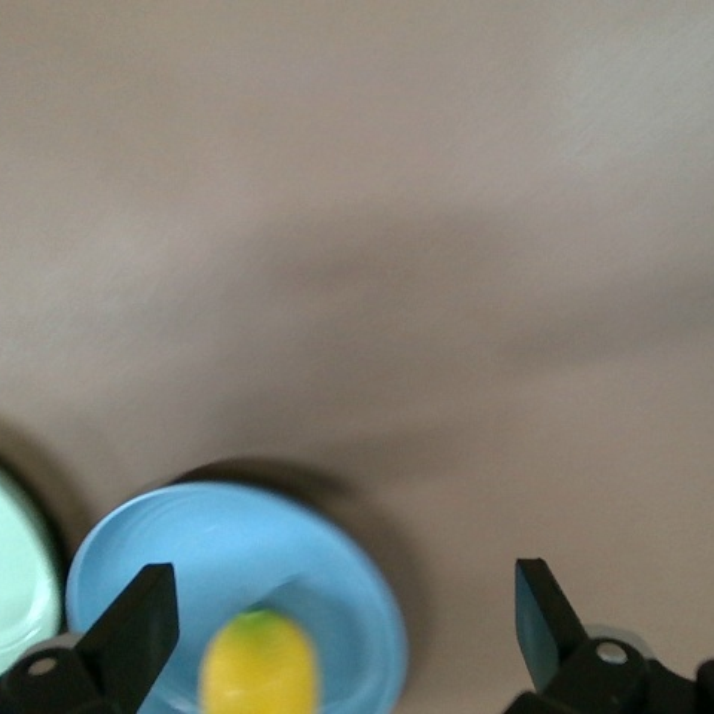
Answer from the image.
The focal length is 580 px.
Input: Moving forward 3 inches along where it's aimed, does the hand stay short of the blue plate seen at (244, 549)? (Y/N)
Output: Y.
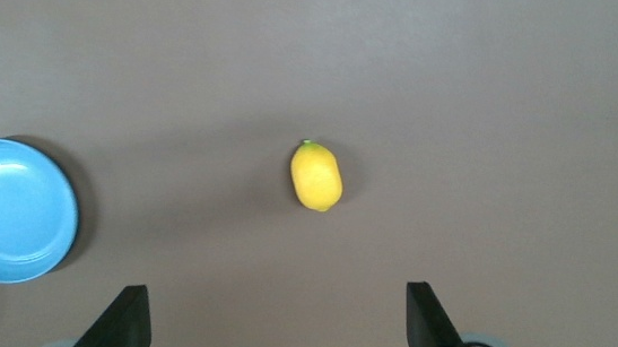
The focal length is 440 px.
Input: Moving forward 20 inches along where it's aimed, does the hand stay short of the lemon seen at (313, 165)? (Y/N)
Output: N.
